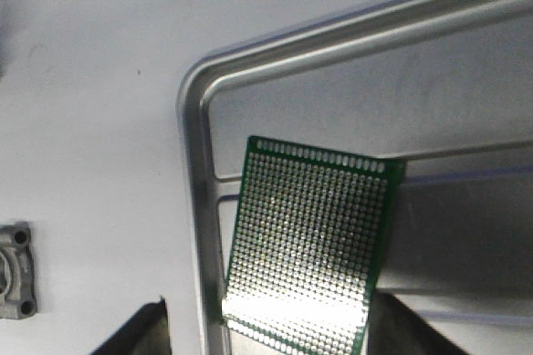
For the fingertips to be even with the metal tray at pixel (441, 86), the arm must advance 1.8 in.
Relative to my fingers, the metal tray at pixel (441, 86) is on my right.
